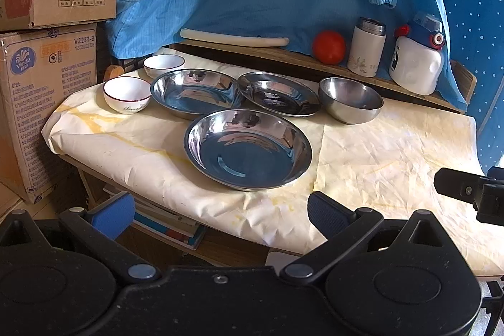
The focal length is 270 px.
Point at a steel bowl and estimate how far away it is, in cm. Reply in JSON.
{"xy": [248, 150], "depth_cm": 36.1}
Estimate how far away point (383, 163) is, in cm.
32.7
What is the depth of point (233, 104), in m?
0.443
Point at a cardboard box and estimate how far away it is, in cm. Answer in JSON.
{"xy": [12, 80], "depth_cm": 28.9}
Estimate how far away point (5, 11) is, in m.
0.281
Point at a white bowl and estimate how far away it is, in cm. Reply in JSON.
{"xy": [157, 66], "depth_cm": 56.6}
